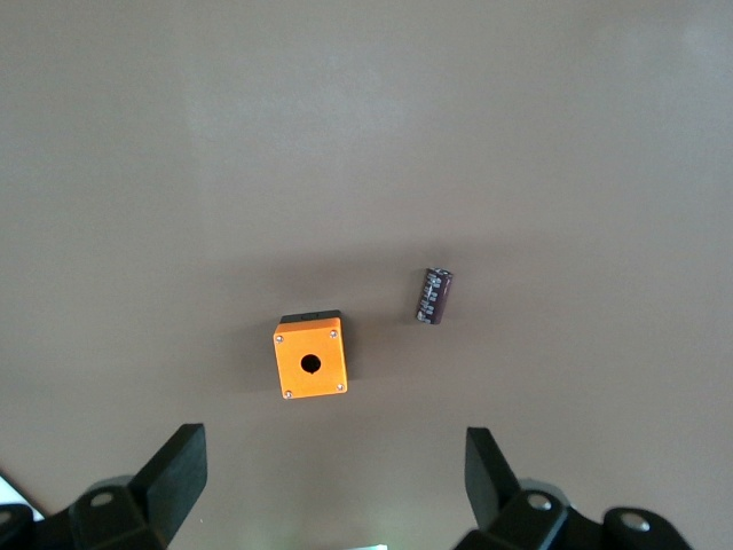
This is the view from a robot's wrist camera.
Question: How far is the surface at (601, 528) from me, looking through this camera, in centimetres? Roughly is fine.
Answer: 10 centimetres

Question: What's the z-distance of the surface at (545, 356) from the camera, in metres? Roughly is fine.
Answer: 0.56 metres

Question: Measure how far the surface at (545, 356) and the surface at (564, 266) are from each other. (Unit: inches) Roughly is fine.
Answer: 5 inches

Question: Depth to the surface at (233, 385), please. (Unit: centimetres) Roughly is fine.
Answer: 55 centimetres

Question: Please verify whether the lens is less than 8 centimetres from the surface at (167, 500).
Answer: no

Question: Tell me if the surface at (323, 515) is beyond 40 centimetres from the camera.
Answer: yes

